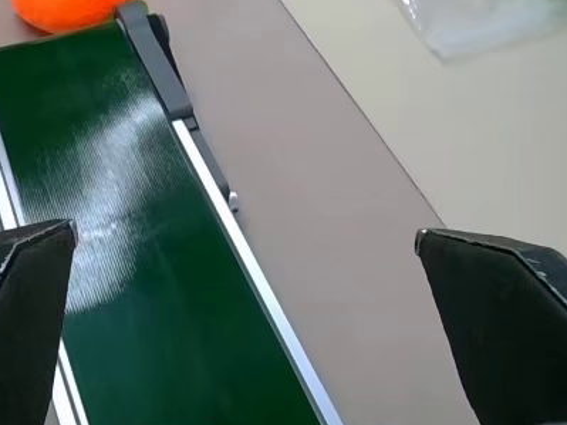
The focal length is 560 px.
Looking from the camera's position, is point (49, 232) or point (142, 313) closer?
point (49, 232)

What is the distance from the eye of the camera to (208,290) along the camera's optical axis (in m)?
0.21

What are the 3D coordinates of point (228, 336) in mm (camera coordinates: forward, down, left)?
(206, 45, 20)

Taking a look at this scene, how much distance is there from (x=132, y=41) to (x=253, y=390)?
18.7 centimetres

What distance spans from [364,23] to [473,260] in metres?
0.35

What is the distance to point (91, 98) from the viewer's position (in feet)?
0.86

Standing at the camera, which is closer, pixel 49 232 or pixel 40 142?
pixel 49 232

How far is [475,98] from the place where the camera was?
1.249ft

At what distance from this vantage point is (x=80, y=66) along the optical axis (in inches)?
10.74

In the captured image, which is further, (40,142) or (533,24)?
(533,24)

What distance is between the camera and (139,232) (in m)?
0.23

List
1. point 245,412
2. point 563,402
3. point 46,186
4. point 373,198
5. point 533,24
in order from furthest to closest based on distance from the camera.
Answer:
point 533,24 > point 373,198 > point 46,186 > point 245,412 > point 563,402

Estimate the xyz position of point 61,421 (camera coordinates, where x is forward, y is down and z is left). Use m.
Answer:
(0.180, 0.070, 0.073)

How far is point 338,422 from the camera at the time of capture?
0.645 ft

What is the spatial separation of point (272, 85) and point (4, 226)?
0.647 ft

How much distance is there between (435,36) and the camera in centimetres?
40.7

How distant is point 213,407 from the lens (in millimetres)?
191

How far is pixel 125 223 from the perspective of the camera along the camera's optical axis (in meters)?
0.23

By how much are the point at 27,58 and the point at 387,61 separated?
0.23 meters

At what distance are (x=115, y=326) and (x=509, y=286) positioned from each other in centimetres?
15.4

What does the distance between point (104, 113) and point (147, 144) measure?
0.092ft

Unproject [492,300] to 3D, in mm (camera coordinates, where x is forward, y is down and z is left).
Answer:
(84, 12, -29)

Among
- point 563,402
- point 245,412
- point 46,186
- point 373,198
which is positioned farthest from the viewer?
point 373,198
